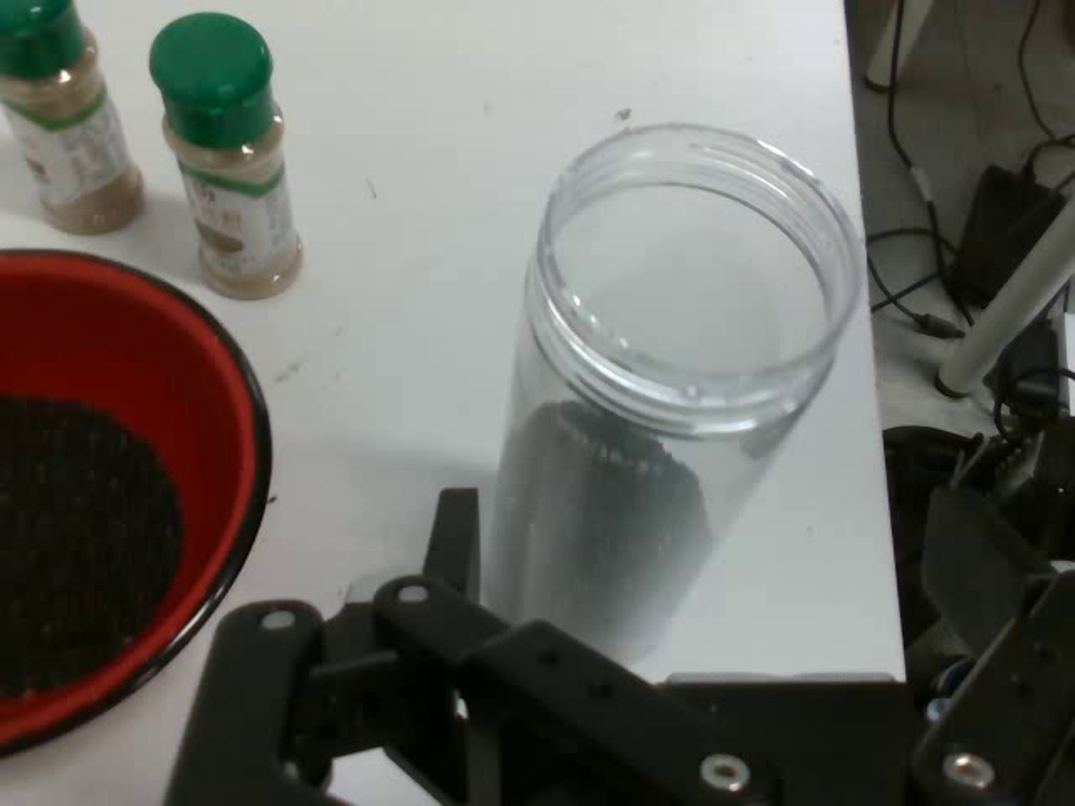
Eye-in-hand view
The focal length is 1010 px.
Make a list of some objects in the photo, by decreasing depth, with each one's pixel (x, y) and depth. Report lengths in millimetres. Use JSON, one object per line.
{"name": "black power adapter", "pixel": [1010, 212], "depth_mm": 1166}
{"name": "green-capped spice bottle", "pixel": [64, 121], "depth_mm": 349}
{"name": "clear plastic jar", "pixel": [259, 163], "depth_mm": 335}
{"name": "red bowl", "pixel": [118, 340], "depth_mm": 330}
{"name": "green-capped spice bottle", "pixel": [224, 126], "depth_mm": 315}
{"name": "clear plastic jar", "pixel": [689, 293], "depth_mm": 191}

